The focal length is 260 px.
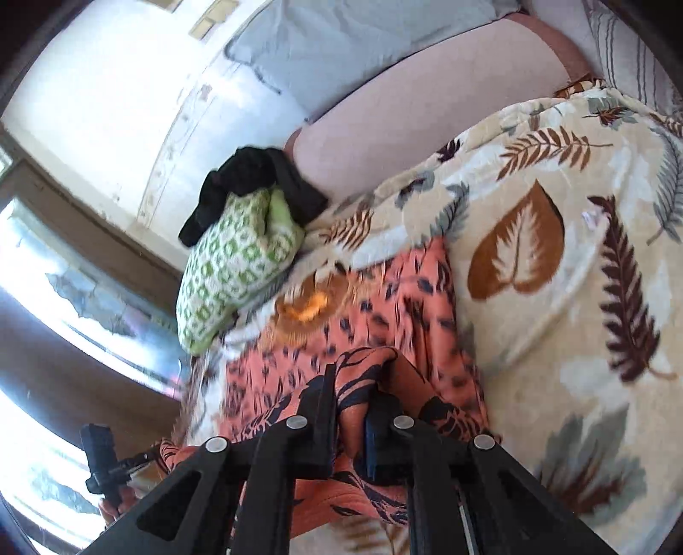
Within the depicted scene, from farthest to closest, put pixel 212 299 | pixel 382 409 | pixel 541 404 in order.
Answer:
pixel 212 299, pixel 541 404, pixel 382 409

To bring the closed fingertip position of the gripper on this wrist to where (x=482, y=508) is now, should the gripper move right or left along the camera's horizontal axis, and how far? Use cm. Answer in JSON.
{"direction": "right", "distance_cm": 3.2}

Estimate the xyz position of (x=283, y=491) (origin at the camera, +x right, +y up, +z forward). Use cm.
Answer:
(-1.5, -4.5, 4.9)

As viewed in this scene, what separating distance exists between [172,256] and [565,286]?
4.774 feet

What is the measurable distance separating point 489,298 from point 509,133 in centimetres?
30.7

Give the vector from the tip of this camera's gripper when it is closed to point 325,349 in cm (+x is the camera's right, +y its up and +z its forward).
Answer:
(-2.9, -2.7, 20.9)

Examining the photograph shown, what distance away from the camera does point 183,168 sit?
0.78m

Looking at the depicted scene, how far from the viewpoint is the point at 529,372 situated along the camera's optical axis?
180 millimetres

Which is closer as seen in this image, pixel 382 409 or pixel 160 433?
pixel 382 409

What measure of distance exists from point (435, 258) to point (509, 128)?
308 mm

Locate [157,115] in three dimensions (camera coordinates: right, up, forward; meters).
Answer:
(-0.684, 0.670, 0.577)

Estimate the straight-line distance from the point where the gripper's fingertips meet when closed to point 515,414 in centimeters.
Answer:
15.5

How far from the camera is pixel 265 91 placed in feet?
1.84

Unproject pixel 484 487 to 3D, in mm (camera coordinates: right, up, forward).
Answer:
(34, -46, 46)

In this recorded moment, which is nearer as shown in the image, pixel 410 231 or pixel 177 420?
pixel 410 231

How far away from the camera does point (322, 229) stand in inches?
22.13

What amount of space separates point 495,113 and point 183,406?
1.11m

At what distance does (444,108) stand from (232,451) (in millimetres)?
536

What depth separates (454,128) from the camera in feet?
1.23

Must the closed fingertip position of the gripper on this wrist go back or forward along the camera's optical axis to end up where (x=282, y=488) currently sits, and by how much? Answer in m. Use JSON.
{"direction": "back", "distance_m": 0.079}

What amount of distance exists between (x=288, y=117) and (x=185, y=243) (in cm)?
47.6

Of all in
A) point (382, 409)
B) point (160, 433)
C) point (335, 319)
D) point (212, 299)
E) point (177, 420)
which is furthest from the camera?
point (160, 433)

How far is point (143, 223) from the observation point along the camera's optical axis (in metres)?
0.99

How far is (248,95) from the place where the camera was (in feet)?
1.87

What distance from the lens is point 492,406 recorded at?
0.19 m

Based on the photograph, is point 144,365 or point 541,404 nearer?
point 541,404

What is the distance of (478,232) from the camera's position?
290 mm
